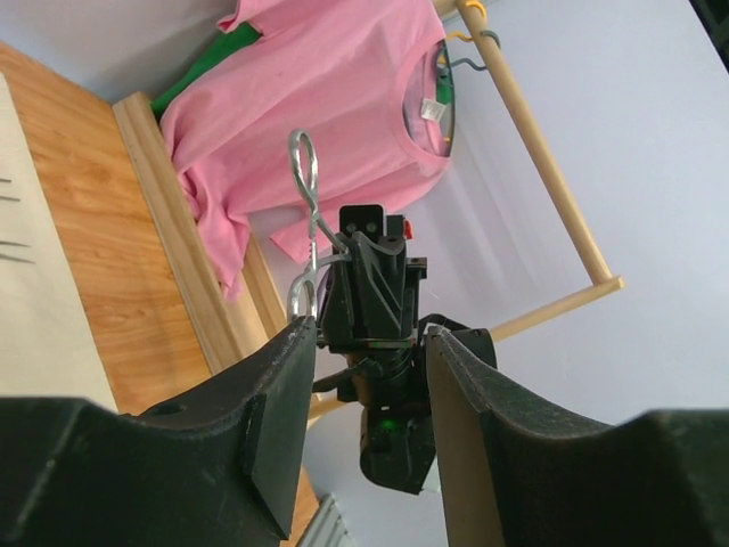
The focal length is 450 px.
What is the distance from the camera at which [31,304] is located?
1.271 feet

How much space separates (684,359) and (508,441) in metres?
0.86

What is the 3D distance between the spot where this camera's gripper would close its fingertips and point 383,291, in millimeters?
151

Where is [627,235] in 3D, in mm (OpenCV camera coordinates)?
(440, -73, 760)

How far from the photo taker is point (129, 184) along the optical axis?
0.62 meters

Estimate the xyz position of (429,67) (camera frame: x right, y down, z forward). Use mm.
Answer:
(92, -330, 696)

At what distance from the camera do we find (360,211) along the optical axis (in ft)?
1.31

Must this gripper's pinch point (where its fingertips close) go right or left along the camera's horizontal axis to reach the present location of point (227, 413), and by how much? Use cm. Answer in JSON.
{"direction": "left", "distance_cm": 2.3}

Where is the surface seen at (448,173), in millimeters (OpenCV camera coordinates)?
(139, -188, 808)

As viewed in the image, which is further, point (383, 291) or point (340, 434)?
point (340, 434)

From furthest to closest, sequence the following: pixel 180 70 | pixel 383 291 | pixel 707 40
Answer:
pixel 707 40 → pixel 180 70 → pixel 383 291

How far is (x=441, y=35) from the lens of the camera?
0.67 m

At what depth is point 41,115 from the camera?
0.51 m

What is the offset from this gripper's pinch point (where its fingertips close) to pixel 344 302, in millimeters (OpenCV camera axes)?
(-16, -3, 129)

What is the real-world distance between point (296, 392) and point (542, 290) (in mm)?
732

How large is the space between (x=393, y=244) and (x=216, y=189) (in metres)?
0.53

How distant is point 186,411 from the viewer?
0.07m

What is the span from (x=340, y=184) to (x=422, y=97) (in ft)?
0.65

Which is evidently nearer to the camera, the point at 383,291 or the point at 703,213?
the point at 383,291

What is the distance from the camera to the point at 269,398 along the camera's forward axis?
0.279 feet

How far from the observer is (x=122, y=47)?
0.60m

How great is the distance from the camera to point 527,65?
79.1 centimetres

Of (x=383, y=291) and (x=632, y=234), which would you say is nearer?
(x=383, y=291)

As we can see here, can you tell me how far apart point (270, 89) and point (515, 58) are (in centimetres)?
44.9

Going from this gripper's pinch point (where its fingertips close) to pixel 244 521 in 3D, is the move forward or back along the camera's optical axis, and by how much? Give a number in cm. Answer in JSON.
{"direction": "back", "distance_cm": 7.5}

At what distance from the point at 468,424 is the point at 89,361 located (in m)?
0.45

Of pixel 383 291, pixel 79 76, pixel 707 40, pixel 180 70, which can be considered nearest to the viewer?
pixel 383 291
